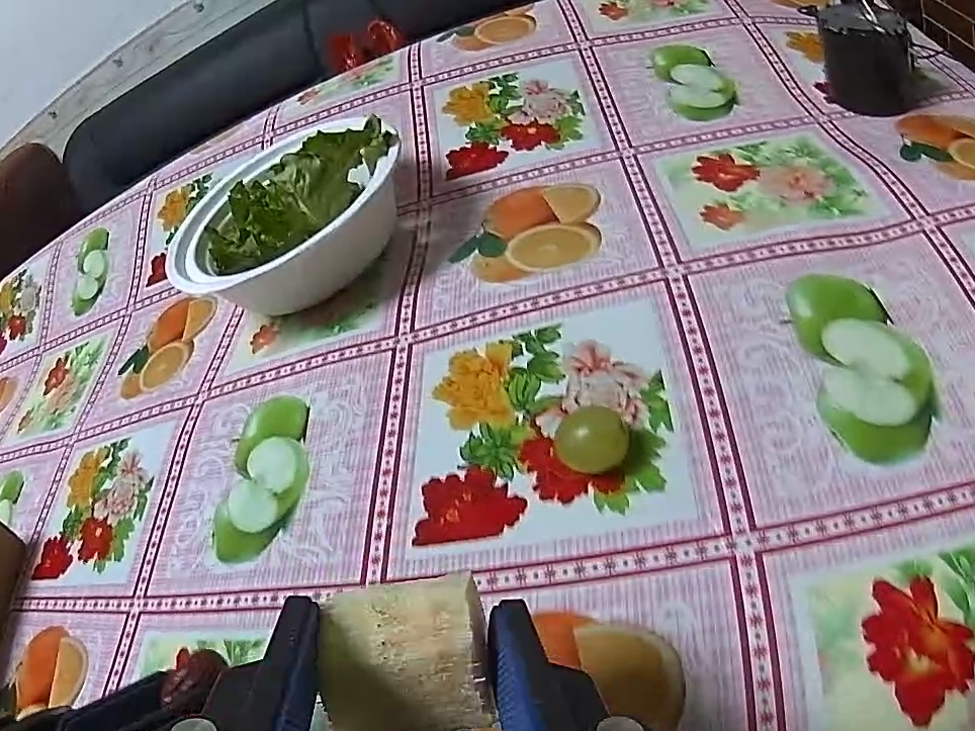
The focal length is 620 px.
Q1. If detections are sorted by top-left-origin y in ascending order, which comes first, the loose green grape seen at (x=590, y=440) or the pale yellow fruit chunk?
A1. the loose green grape

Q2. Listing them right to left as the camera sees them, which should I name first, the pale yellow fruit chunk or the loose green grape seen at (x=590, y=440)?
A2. the loose green grape

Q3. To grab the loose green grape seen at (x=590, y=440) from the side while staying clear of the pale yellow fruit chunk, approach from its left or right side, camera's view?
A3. right

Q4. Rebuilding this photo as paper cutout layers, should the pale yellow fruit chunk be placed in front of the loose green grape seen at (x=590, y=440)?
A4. yes

